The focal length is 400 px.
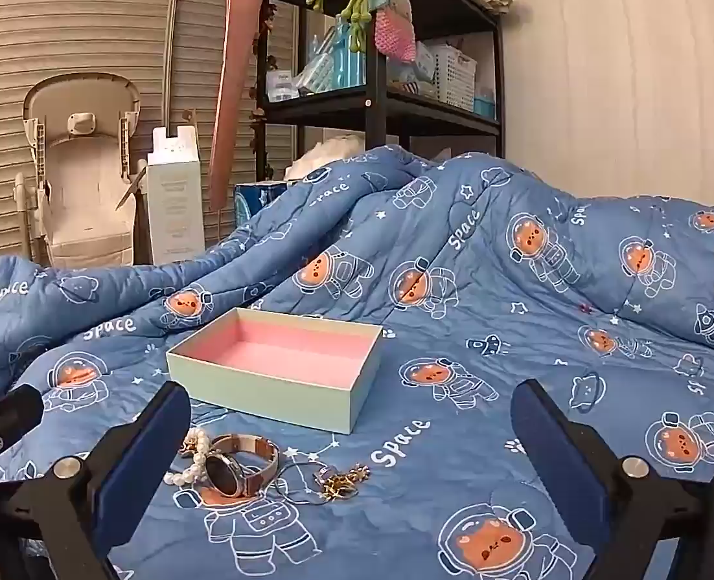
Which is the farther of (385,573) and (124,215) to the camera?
(124,215)

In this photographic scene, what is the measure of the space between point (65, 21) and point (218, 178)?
108.9 centimetres

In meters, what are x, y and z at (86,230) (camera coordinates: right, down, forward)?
(-0.941, -0.193, 1.146)

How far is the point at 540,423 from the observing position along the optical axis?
90mm

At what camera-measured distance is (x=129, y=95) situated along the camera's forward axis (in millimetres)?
1237

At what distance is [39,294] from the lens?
38.0 cm

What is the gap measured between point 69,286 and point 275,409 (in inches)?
12.45

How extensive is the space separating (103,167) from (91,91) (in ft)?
1.014

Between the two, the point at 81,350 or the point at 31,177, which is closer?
the point at 81,350

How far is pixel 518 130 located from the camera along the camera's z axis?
137.4cm

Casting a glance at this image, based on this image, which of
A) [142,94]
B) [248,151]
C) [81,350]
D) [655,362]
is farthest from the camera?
[248,151]

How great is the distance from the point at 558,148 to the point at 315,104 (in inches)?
36.09

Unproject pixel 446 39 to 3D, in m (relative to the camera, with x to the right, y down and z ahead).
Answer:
(0.390, -1.061, 1.424)

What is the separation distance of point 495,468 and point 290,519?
169 mm

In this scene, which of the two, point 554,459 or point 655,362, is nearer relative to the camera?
point 554,459

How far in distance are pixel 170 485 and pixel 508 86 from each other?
63.96 inches

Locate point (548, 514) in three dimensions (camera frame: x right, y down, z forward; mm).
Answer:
(144, 172, 241)

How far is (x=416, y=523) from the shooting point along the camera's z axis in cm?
24.5

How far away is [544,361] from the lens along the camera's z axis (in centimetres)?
46.6

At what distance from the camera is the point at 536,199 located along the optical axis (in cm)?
58.6

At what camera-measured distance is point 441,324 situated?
559mm

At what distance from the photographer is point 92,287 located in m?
0.439

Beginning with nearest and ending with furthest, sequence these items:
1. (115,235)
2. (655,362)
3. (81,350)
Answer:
(81,350)
(655,362)
(115,235)
